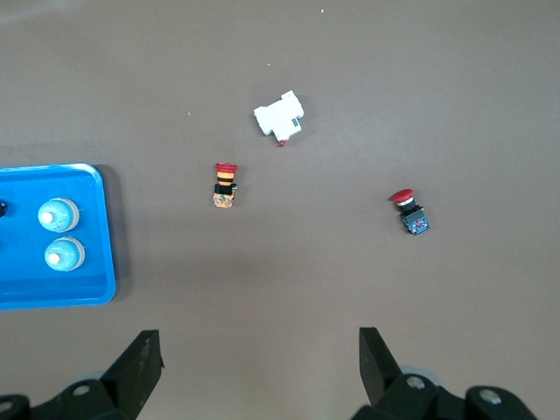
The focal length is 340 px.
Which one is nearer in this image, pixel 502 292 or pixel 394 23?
pixel 394 23

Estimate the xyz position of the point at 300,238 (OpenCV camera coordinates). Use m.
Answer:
(0.034, 0.050, 0.630)

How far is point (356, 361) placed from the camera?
2.154 feet

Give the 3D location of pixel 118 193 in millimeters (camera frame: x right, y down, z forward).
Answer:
(-305, -33, 630)

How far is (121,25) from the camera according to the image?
59.3cm

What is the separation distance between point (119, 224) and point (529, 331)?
805 mm

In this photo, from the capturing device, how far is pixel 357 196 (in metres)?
0.618

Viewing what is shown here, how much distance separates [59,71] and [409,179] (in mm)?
662

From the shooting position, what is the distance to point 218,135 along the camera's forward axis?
61.1cm

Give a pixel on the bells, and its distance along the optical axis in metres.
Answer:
(58, 214), 0.598 metres

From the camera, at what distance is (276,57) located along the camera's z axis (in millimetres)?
592

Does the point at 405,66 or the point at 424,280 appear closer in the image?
the point at 405,66

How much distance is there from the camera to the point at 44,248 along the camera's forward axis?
0.645m

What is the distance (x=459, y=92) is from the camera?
0.590 meters

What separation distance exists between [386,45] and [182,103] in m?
0.373

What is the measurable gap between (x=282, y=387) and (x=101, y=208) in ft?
1.585

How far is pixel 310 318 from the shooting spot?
25.54 inches

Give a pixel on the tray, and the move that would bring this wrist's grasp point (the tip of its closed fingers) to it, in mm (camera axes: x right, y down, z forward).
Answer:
[52, 297], offset (-422, 104, 469)

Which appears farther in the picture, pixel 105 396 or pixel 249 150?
pixel 249 150
